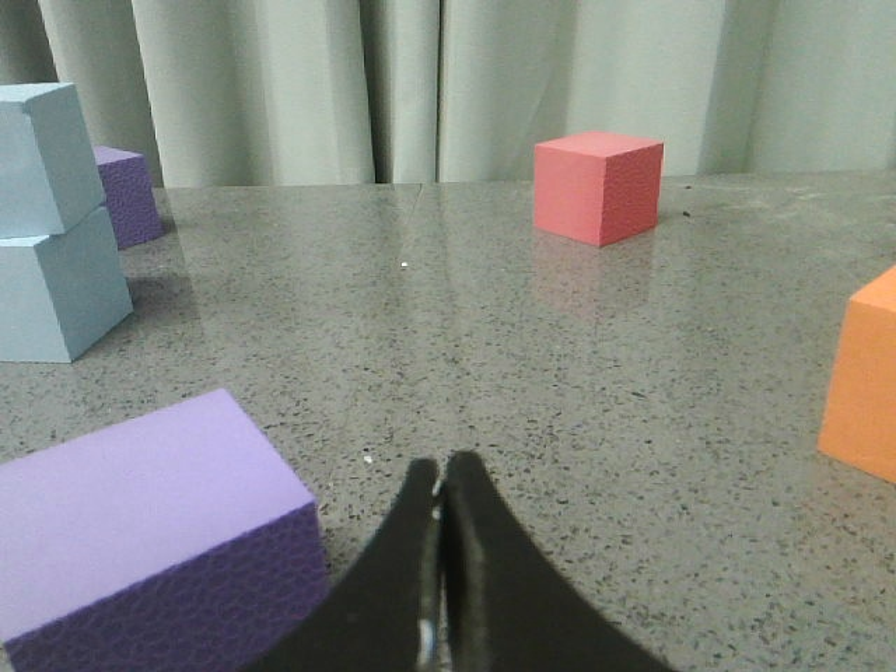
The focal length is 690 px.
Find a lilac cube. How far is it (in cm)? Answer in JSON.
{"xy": [129, 202], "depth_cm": 48.6}
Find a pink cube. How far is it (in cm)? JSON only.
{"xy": [595, 178], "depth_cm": 44.1}
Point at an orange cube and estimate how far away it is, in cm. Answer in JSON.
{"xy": [857, 437], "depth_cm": 24.2}
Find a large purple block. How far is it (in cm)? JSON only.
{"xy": [160, 538], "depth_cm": 14.4}
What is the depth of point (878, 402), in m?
0.233
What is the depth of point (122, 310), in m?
0.383
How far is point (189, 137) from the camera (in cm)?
62.6
